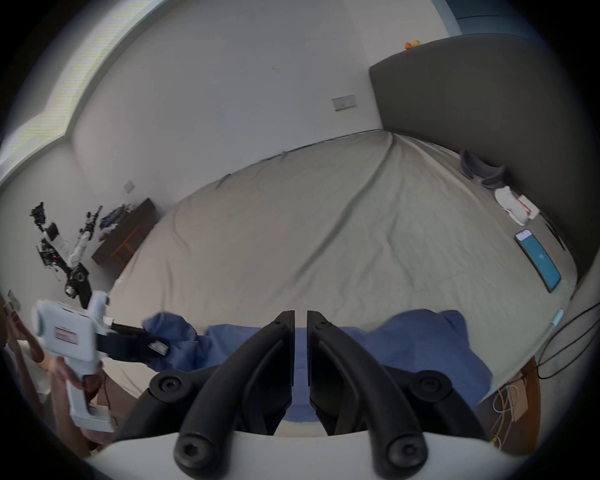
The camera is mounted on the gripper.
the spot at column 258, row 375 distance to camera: 5.5 centimetres
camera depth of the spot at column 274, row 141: 121.8 centimetres
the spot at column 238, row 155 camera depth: 126.5 centimetres
